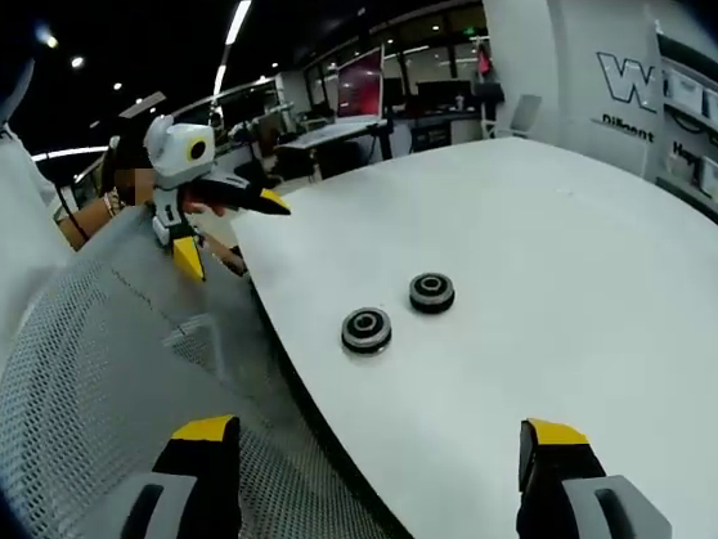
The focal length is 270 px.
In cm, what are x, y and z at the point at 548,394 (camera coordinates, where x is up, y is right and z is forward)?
(-9.0, 13.8, 14.8)

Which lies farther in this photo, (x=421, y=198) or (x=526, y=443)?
(x=421, y=198)

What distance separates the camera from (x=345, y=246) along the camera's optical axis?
35.5 cm

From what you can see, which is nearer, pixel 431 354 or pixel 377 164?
pixel 431 354

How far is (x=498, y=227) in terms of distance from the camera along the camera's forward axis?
331mm

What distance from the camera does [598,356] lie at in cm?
15.4

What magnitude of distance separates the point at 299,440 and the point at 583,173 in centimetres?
77.8

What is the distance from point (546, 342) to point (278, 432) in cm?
22.7

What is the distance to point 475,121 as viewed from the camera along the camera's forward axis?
2.061m

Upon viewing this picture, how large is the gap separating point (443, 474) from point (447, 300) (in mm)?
144

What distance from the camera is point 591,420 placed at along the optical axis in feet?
0.388

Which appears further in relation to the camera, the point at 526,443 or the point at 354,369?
the point at 354,369

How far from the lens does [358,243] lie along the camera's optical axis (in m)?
0.354

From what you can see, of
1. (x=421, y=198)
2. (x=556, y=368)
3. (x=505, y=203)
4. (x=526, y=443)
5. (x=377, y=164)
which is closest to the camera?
(x=526, y=443)

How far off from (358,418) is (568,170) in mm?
709

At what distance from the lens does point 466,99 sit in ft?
6.771

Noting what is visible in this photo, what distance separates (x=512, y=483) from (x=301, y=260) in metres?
0.326

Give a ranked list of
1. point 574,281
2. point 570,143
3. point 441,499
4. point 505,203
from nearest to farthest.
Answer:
point 441,499
point 574,281
point 505,203
point 570,143

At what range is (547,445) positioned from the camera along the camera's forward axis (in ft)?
0.212

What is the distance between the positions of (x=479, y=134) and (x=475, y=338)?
8.397ft

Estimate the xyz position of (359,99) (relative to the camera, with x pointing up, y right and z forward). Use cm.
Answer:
(52.9, -0.8, 72.8)

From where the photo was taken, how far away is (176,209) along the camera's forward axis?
0.254m

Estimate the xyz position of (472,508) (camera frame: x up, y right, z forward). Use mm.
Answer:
(-142, 65, 104)
